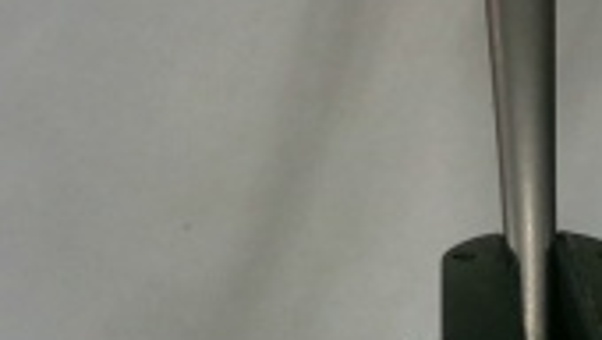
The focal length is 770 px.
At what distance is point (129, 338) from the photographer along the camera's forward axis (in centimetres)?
16.8

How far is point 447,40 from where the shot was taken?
17.6 centimetres

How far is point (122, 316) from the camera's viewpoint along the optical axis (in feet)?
0.553

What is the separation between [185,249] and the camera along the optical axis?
17.1cm

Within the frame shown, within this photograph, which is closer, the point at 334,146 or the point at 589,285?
the point at 589,285

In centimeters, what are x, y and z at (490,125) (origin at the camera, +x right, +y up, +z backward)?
(4.3, 1.0, -17.1)

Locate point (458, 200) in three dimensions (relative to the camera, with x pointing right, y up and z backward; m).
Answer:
(0.035, -0.007, -0.169)

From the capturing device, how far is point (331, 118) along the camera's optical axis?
17.4 centimetres

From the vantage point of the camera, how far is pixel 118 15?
7.15 inches

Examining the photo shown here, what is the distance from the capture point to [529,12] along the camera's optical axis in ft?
0.327

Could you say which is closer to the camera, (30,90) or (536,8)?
(536,8)

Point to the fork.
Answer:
(522, 100)

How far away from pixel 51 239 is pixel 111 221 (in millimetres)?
12

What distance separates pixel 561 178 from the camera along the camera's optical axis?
0.168 metres

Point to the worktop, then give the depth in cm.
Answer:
(104,207), 17.4 cm

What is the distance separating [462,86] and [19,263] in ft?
0.331

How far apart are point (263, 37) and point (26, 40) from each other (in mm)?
49

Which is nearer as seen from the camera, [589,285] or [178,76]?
[589,285]

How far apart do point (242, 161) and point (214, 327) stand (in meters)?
0.036
